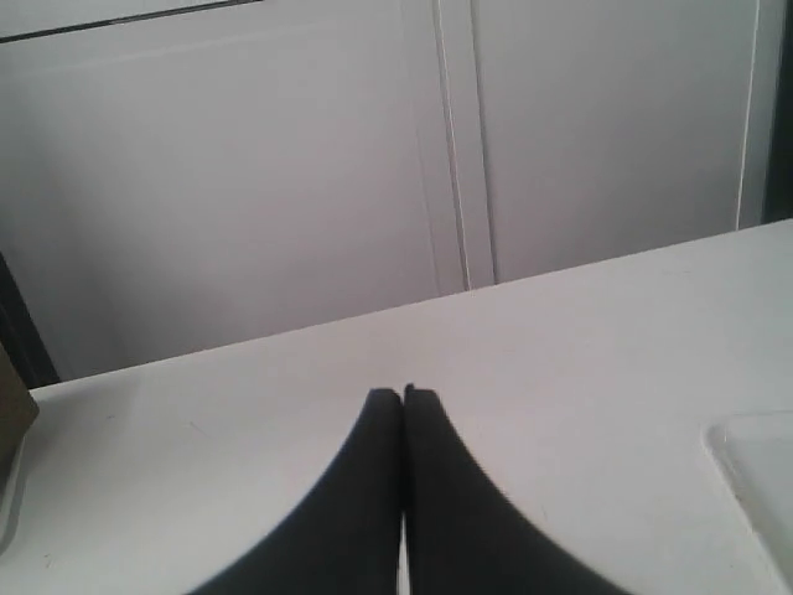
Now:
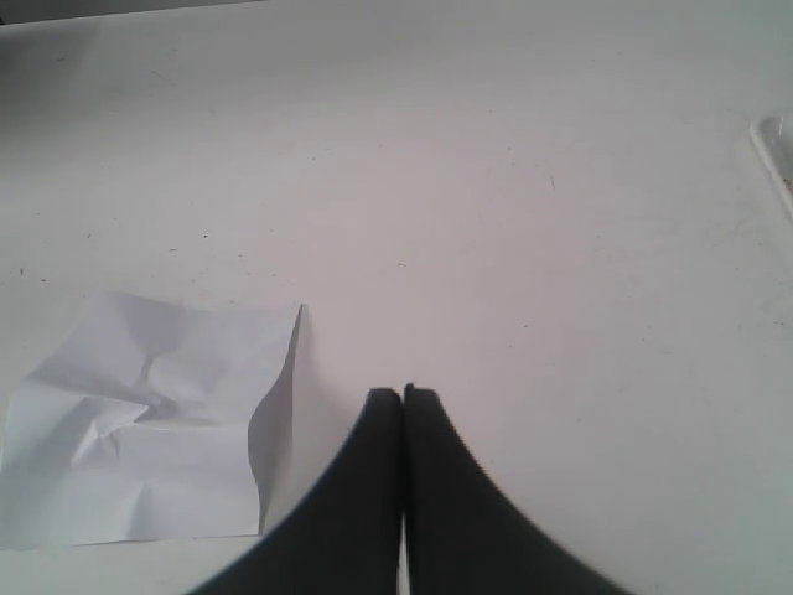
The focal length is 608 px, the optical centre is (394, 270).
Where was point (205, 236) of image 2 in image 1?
out of view
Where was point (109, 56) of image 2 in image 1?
[152, 409]
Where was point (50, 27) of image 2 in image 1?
[99, 382]
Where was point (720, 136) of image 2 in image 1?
[677, 449]
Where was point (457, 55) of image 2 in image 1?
[446, 375]
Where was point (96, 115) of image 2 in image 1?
[144, 479]
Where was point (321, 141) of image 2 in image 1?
hidden
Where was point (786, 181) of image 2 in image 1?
[739, 497]
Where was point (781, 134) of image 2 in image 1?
[726, 442]
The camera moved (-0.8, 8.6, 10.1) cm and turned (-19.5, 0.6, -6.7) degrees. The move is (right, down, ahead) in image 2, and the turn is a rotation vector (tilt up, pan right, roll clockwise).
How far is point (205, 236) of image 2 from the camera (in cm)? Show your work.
Same point in image 1: out of view, so can't triangulate
Depth by eye: about 36.5 cm
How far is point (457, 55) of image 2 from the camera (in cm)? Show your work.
Same point in image 1: (446, 375)
Lens distortion: small
With the camera's turn undone = (446, 375) rotated by (19.5, -0.6, 6.7) degrees = (439, 172)
Shift in y = 172 - 55 = 117 px
Pixels from centre = 172 - 270 = -98 px
Depth = (focal length * move down - pixels from centre * move ahead) / shift = (608 * 8.6 - (-98) * 10.1) / 117 = (5228.8 - (-989.8)) / 117 = 6218.6 / 117 = 53.2 cm
